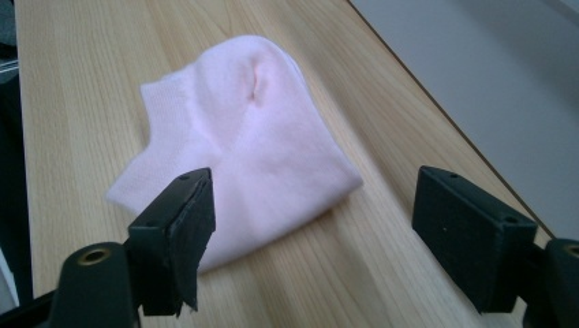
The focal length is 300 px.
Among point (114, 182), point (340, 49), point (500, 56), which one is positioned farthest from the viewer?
point (340, 49)

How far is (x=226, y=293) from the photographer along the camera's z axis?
119 millimetres

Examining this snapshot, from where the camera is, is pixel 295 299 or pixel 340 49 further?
pixel 340 49

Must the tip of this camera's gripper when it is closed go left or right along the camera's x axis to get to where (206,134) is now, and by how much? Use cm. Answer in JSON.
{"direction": "left", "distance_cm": 5.0}

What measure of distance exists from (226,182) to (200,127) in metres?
0.033

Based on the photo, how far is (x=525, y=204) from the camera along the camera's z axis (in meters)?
0.133

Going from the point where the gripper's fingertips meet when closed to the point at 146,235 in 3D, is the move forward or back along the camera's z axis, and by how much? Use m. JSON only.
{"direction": "back", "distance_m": 0.051}

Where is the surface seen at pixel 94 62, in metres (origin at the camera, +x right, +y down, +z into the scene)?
(-0.118, -0.062, 0.179)

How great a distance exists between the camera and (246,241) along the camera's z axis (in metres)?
0.126

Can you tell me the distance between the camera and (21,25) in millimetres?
194

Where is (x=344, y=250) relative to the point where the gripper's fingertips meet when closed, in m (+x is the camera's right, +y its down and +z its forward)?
(0.015, 0.031, 0.015)

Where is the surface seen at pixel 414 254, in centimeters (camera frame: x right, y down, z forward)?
(5.4, 3.9, 12.7)

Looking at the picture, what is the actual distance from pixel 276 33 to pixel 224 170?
0.104 meters

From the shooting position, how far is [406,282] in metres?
0.122

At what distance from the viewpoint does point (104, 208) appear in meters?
0.135

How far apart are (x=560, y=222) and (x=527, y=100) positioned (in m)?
0.052

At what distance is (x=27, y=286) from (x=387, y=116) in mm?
204

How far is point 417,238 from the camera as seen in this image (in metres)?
0.130

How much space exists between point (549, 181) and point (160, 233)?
14.2 cm

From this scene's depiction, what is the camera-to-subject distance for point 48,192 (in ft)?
0.455

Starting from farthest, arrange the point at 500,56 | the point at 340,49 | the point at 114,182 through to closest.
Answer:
the point at 340,49, the point at 114,182, the point at 500,56

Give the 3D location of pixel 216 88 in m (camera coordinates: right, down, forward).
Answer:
(-0.038, -0.039, 0.155)

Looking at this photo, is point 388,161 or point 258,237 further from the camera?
point 388,161

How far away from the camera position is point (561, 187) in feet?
0.373

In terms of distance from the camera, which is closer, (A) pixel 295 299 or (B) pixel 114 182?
(A) pixel 295 299

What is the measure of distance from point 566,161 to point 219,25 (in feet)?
0.637

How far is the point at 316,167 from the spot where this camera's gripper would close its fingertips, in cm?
3.1
